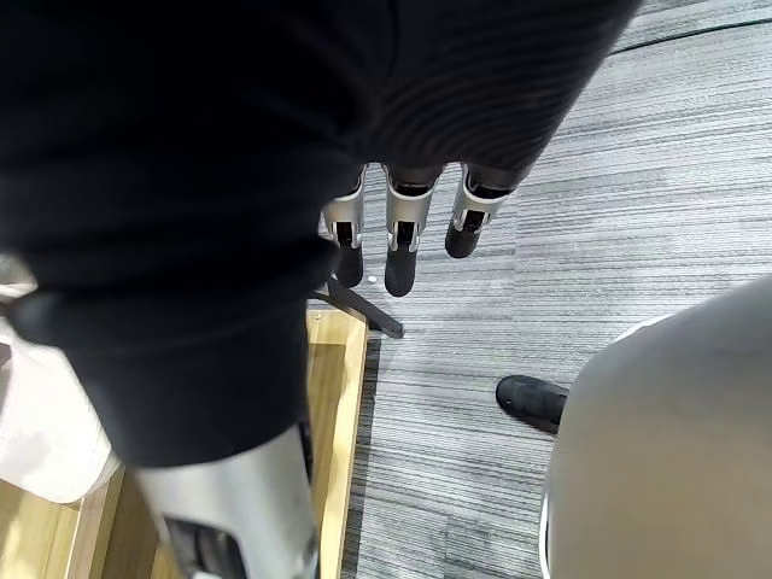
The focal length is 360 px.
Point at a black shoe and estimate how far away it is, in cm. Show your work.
Pixel: (534, 401)
Edges: (523, 421), (537, 379)
Size in the image = √((537 - 523)² + (421 - 379)²) = 44 px
Actual size ≈ 6.4 cm
Depth = focal length · actual size / size in the image = 360 · 6.4 / 44 = 52.4 cm
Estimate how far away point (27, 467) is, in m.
0.21
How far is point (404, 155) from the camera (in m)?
0.07
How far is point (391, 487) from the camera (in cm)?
57.9
